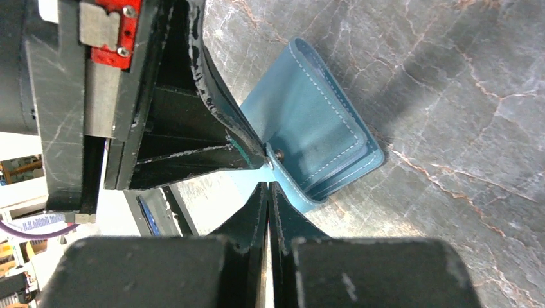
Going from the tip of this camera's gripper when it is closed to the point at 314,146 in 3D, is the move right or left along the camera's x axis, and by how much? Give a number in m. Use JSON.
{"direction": "right", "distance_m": 0.024}

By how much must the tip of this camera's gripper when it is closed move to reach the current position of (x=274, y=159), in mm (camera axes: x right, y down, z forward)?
(3, -15, 13)

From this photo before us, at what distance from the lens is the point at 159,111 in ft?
0.38

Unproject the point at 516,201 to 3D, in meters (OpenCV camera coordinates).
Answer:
(0.096, 0.018, 0.108)

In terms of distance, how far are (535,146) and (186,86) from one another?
0.13 m

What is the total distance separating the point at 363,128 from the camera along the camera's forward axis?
0.14 m

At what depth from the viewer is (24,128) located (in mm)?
85

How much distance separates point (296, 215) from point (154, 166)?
0.08 metres

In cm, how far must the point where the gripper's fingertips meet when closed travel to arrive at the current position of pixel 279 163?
1.9

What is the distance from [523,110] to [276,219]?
9.9 cm

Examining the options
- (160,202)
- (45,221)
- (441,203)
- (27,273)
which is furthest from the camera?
(27,273)

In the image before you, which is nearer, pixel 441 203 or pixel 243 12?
pixel 441 203

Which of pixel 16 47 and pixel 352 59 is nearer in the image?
pixel 16 47

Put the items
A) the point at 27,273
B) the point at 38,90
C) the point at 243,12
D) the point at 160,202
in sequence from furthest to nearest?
the point at 27,273
the point at 160,202
the point at 243,12
the point at 38,90

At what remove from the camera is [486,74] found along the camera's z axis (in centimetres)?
10.7

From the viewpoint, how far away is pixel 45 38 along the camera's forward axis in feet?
0.19

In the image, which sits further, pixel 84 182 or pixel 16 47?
pixel 84 182

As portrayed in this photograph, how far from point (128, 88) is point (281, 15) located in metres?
0.12

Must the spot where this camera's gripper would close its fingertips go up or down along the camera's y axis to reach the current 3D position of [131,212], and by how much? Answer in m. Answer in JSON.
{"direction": "down", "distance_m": 0.067}

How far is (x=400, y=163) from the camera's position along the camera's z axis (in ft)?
0.44

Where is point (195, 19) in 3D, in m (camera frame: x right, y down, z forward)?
(-0.020, -0.035, 0.071)

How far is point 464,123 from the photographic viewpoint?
0.11 m

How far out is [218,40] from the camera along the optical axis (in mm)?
211

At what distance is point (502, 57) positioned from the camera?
0.337 ft

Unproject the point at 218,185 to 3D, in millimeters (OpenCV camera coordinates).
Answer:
(-47, 27, 247)

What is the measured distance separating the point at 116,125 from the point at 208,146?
59 mm

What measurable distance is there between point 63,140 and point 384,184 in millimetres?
136
